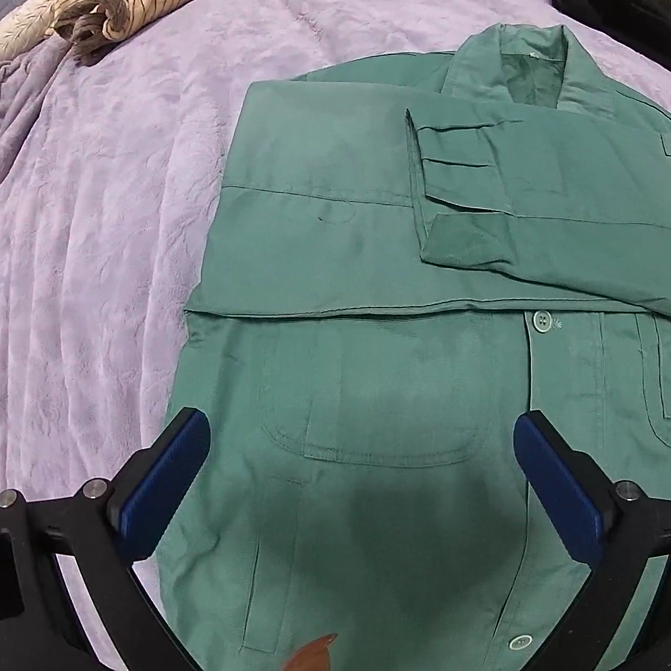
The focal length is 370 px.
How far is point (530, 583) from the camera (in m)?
0.148
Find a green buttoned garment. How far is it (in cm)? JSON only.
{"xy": [446, 245], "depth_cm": 22.7}
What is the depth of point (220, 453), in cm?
20.4
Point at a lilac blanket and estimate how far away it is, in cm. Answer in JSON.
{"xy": [61, 216], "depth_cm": 30.8}
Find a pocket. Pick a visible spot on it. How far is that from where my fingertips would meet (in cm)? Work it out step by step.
Where the fingertips would meet: pixel (355, 401), depth ≈ 13.1 cm
Pocket: pixel (367, 392), depth ≈ 20.6 cm
Forward = object depth - fingertip depth = 20.6 - 13.1 = 7.5 cm
Right of the fingertips ≈ 0.7 cm
Down from the fingertips ≈ 1.4 cm
Straight-line distance = √(forward² + right² + down²) = √(7.5² + 0.7² + 1.4²) = 7.7 cm
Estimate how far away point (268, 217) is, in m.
0.248
